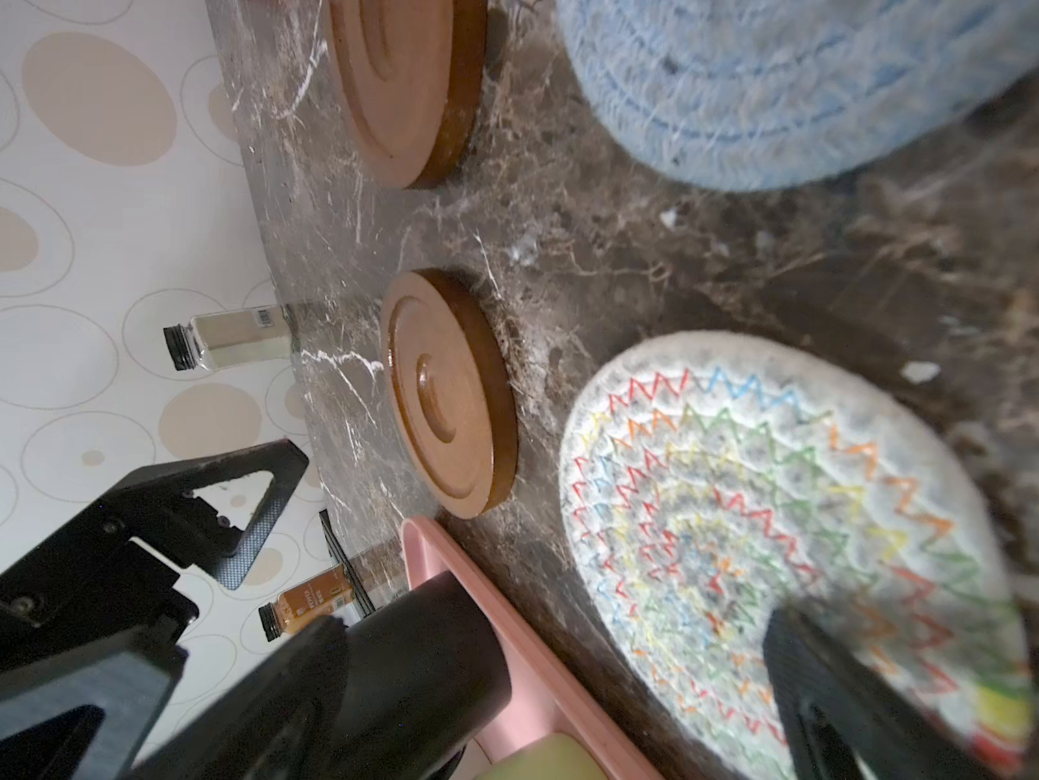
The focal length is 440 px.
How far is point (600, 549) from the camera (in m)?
0.133
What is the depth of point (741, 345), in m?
0.085
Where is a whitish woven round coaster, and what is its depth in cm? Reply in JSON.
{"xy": [756, 485], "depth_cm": 8.8}
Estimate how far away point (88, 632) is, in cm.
16.8
